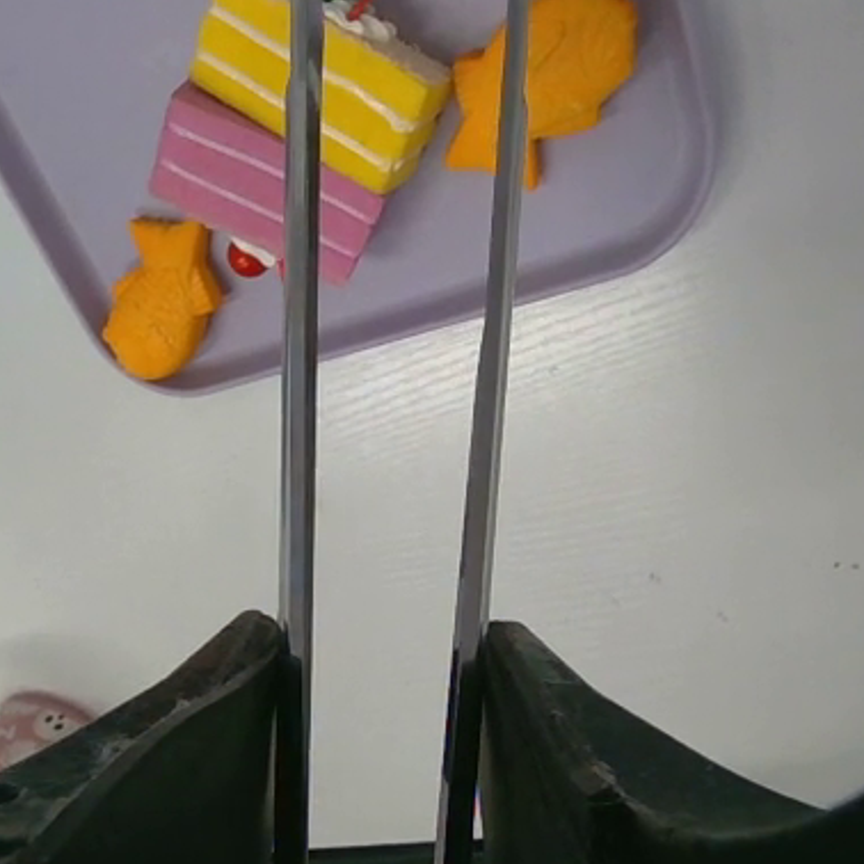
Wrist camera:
### If this picture were projected onto a screen, which side would the pink cake seen at (220,168) be on for the audience in front: right or left?
(A) right
(B) left
B

### Working right-to-left across the frame, which of the pink cake seen at (220,168) and the yellow cake seen at (387,90) gets handled last, the yellow cake seen at (387,90) or the pink cake seen at (220,168)?
(A) the pink cake
(B) the yellow cake
A

